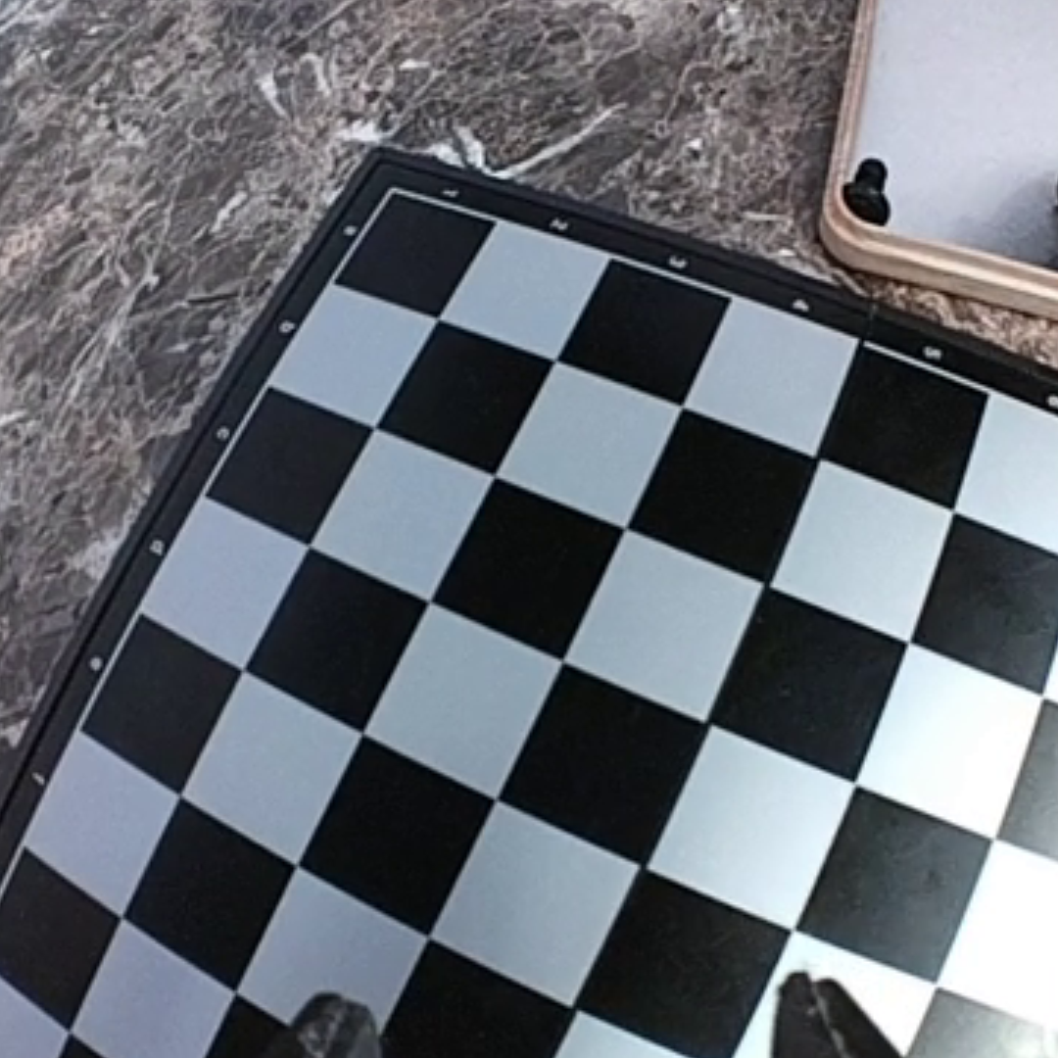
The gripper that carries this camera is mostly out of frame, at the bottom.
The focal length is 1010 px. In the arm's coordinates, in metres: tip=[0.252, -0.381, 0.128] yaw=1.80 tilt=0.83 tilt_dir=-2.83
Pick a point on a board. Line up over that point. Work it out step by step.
Board: pixel (615, 627)
Where the gripper would land: (621, 975)
Gap right in the image: about 0.001 m
Gap up in the image: about 0.071 m
Image right, in the arm's axes = (cos(yaw), sin(yaw)) = (cos(1.80), sin(1.80)) = (-0.227, 0.974)
Image up, in the arm's axes = (-sin(yaw), cos(yaw)) = (-0.974, -0.227)
Move = gap right * image right + gap up * image up = 0.001 * (-0.227, 0.974) + 0.071 * (-0.974, -0.227) = (-0.069, -0.015) m
Target = tip + move = (0.252, -0.381) + (-0.069, -0.015) = (0.183, -0.396) m
Distance to move = sqrt((-0.069)^2 + (-0.015)^2) = 0.071 m
Lined up before moving (within 0.02 m)? 0.071 >= 0.02, so no
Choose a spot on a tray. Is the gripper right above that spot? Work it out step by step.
Tray: pixel (980, 92)
Where the gripper would land: (621, 975)
Gap right in the image: about 0.119 m
Gap up in the image: about 0.231 m
Image right, in the arm's axes = (cos(yaw), sin(yaw)) = (cos(1.80), sin(1.80)) = (-0.227, 0.974)
Image up, in the arm's axes = (-sin(yaw), cos(yaw)) = (-0.974, -0.227)
Move = gap right * image right + gap up * image up = 0.119 * (-0.227, 0.974) + 0.231 * (-0.974, -0.227) = (-0.252, 0.063) m
Target = tip + move = (0.252, -0.381) + (-0.252, 0.063) = (0.000, -0.318) m
Distance to move = sqrt((-0.252)^2 + 0.063^2) = 0.260 m
Lined up (within 0.02 m)? 0.260 >= 0.02, so no
